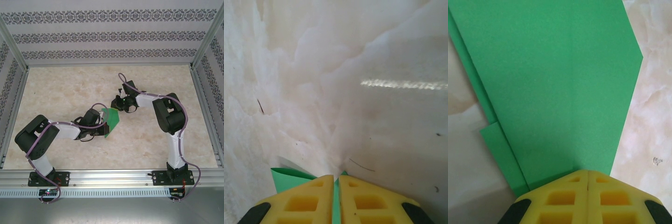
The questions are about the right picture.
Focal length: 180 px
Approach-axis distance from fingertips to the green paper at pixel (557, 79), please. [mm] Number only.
15
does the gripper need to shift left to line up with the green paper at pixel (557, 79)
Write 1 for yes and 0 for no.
1
